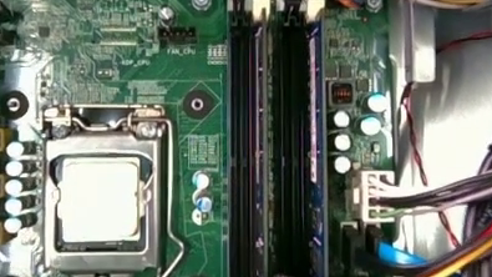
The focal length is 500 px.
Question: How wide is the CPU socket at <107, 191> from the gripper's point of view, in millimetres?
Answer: 49

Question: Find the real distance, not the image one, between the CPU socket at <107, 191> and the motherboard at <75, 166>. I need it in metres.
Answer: 0.016

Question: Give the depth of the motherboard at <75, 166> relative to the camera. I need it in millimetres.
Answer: 196

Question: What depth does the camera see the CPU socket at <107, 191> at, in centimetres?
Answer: 19.5

